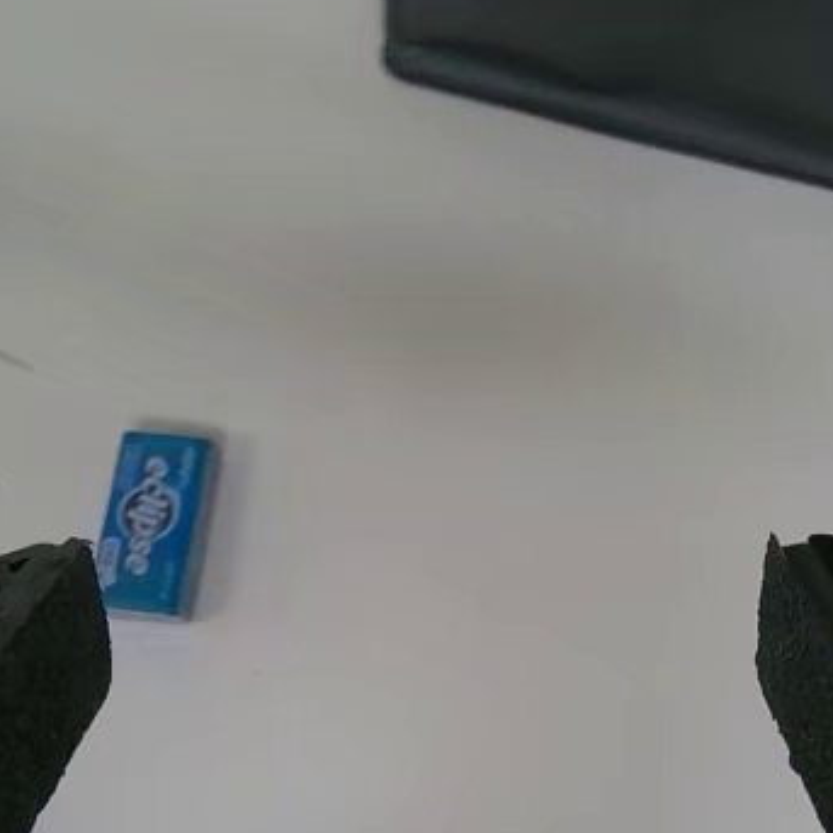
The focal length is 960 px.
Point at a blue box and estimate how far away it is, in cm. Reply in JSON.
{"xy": [151, 530], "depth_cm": 39.0}
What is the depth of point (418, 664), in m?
0.399
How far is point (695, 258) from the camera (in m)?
0.456
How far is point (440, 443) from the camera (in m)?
0.427
